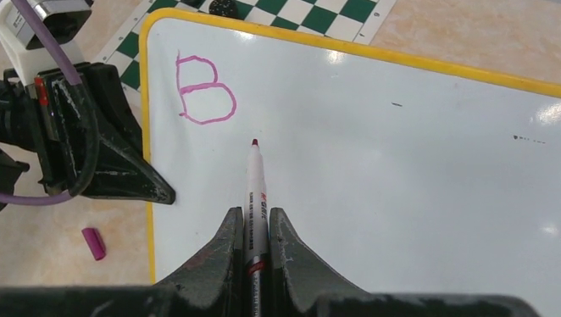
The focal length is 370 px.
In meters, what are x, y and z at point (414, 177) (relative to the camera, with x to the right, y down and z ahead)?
(0.082, 0.012, 0.225)

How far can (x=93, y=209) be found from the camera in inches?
17.29

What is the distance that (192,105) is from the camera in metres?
0.257

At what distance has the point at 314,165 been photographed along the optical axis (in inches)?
9.63

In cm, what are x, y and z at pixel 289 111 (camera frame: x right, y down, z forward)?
(0.5, -3.0, 23.6)

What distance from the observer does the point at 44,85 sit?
254 millimetres

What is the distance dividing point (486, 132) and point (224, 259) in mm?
176

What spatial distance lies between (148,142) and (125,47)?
0.305 m

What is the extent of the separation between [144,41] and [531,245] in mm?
275

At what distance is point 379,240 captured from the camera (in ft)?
0.818

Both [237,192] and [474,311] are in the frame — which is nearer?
[474,311]

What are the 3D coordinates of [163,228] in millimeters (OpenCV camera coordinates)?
(-102, 61, 314)

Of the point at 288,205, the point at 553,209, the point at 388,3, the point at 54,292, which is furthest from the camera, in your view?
the point at 388,3

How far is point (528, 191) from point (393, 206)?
0.074m

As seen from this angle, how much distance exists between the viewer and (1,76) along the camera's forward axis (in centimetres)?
54.5

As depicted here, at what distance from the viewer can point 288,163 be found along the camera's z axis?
25.0cm

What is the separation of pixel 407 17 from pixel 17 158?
0.535 m

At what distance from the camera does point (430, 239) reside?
0.236m

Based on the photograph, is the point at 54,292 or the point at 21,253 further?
the point at 21,253

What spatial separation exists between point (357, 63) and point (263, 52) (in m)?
0.057

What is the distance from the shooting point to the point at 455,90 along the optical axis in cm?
20.1

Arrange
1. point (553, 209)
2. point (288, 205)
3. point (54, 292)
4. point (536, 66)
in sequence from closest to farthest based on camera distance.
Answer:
point (54, 292) → point (553, 209) → point (288, 205) → point (536, 66)

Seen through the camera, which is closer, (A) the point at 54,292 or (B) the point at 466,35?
(A) the point at 54,292
